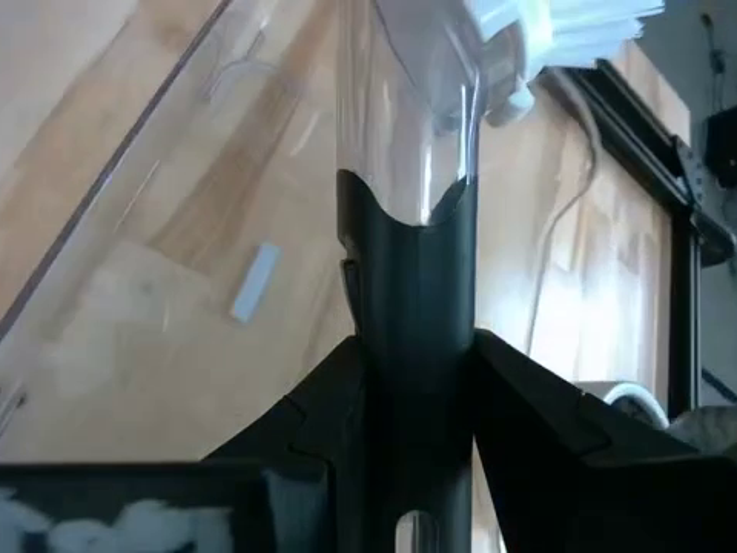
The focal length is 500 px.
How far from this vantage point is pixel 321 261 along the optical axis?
25.6cm

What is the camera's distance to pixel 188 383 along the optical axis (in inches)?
8.18

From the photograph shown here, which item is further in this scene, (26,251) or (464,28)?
(26,251)

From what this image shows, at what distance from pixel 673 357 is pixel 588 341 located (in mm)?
133

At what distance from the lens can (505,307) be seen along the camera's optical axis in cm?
33.4

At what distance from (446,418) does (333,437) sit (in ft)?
0.106

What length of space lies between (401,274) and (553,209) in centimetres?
33.6

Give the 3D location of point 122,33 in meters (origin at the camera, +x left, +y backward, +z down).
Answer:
(0.108, -0.219, -0.107)

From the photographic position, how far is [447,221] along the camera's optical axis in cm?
8.7

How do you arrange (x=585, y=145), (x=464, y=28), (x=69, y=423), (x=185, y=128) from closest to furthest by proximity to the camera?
(x=464, y=28)
(x=69, y=423)
(x=185, y=128)
(x=585, y=145)

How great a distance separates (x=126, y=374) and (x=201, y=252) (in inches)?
2.31

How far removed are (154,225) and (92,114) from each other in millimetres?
51

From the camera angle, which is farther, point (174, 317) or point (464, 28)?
point (174, 317)

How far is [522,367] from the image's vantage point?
8.5 cm

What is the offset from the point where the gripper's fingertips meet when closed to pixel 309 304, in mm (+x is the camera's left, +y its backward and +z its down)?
(42, -139, -4)

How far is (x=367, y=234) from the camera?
89mm

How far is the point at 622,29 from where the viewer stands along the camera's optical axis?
10.4 centimetres

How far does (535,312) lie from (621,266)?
0.137 m

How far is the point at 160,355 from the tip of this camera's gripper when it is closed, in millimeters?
137

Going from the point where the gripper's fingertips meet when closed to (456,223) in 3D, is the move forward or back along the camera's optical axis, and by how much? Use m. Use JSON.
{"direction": "back", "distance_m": 0.021}

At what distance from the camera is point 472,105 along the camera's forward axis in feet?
0.289

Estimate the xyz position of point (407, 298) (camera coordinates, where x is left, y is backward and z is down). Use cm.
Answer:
(-0.7, -8.8, 0.4)

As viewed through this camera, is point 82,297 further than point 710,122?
No

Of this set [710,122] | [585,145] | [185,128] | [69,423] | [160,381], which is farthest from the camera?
[710,122]

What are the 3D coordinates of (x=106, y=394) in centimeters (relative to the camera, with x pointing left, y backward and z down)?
(9.9, -19.1, 4.5)

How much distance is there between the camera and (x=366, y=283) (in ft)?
0.297

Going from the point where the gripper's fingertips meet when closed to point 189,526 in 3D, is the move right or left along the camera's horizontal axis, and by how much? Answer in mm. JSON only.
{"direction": "left", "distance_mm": 25}
